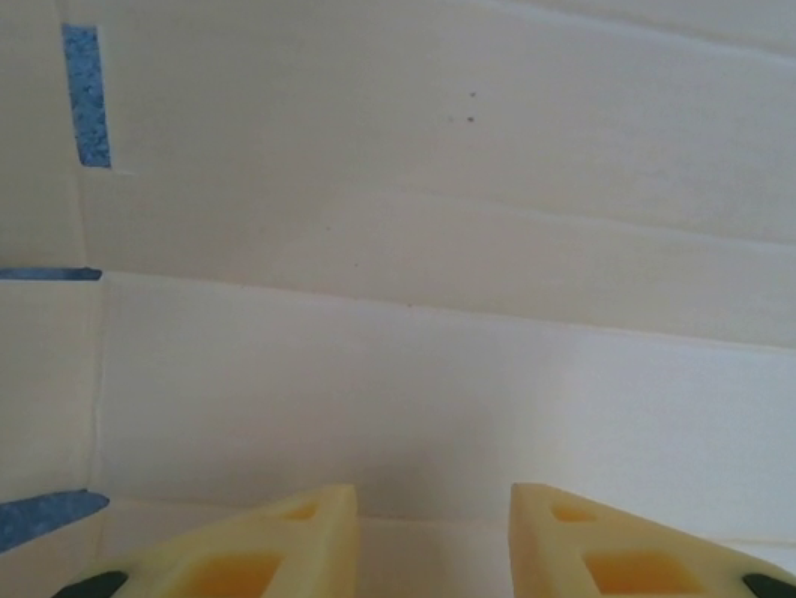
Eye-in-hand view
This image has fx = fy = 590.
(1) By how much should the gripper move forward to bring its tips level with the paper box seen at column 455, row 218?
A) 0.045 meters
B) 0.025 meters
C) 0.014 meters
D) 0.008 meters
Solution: B)
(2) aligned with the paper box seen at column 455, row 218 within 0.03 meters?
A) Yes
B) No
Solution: B)
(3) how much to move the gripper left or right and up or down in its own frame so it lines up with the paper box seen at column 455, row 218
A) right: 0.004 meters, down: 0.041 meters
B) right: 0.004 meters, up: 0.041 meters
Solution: B)
